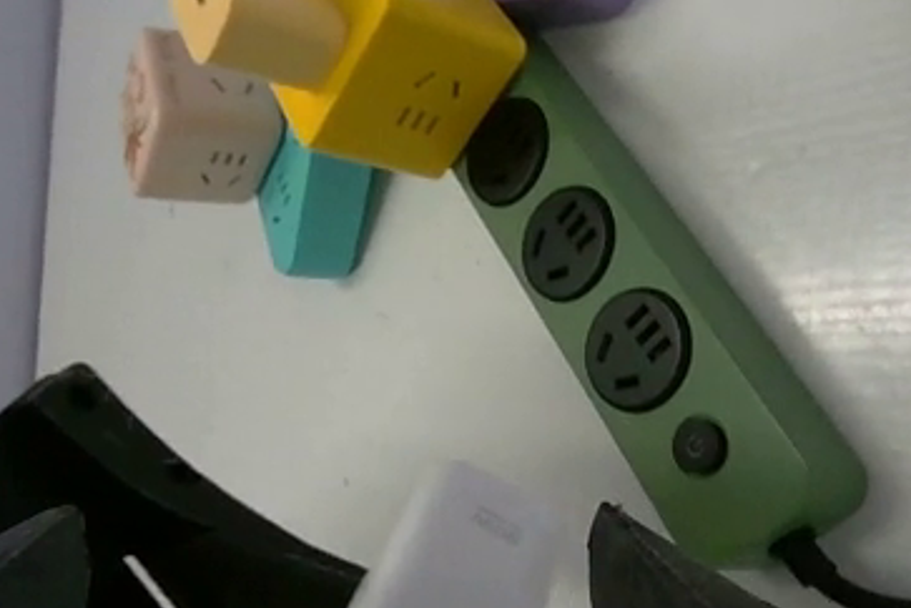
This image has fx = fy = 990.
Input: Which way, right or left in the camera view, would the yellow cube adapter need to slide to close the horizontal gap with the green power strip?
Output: right
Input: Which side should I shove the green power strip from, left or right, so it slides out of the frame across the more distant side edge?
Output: right
